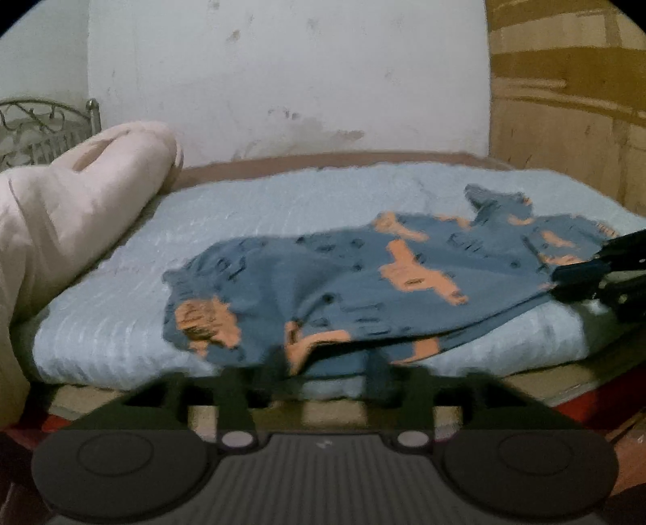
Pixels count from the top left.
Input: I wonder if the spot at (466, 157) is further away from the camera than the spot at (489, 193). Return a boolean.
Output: True
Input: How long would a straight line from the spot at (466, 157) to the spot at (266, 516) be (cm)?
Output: 153 cm.
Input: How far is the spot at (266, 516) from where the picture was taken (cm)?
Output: 4 cm.
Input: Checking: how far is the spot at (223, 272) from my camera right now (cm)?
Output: 20 cm.
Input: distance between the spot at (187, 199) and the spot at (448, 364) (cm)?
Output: 60 cm.
